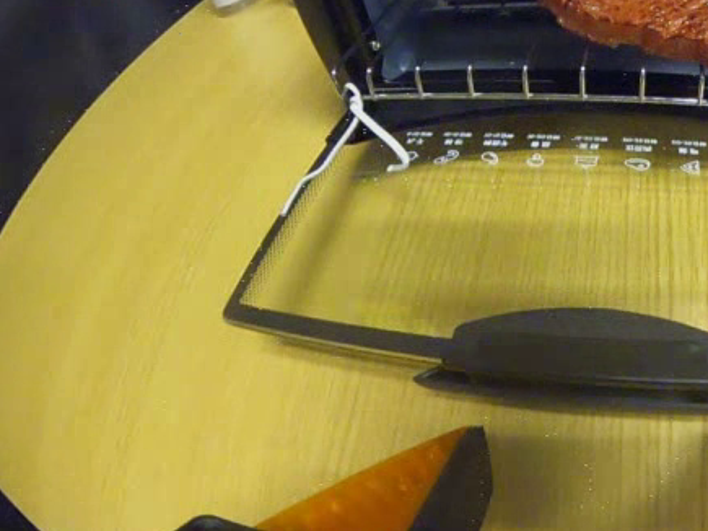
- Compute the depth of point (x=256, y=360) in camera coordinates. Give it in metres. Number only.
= 0.235
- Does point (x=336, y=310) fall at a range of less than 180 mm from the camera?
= No.
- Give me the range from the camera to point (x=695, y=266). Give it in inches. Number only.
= 6.8
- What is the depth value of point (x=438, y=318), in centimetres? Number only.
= 20.8
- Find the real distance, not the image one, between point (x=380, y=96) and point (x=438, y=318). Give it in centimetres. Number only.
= 11.5
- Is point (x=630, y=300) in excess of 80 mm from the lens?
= Yes.
